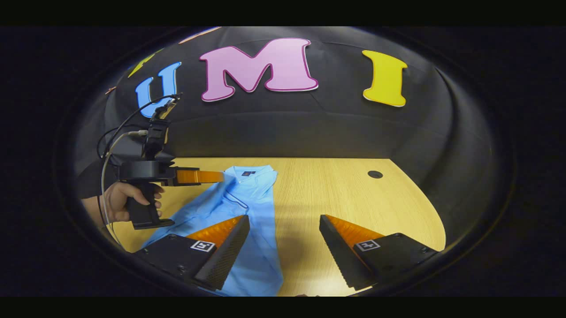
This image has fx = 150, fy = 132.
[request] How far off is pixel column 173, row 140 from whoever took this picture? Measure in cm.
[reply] 55.9 cm from the camera.
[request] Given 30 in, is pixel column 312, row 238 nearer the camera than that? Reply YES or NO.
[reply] YES
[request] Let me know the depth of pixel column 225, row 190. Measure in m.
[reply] It's roughly 0.408 m from the lens.
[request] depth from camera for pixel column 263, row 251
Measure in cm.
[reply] The depth is 23.5 cm.
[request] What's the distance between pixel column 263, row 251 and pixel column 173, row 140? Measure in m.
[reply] Best guess: 0.709 m.
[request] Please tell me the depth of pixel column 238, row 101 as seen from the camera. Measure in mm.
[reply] The camera is 432 mm from pixel column 238, row 101.
